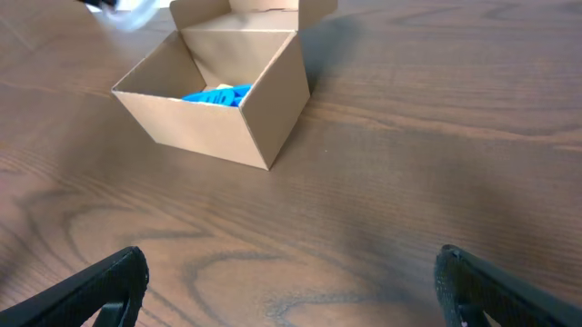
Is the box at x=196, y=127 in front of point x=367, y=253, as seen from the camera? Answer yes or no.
no
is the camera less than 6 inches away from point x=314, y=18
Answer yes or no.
no
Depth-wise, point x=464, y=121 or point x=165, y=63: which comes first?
That's point x=464, y=121.
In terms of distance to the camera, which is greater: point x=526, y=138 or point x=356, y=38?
point x=356, y=38
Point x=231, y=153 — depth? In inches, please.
About 13.9 inches.
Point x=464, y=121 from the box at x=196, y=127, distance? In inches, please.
About 11.9 inches.
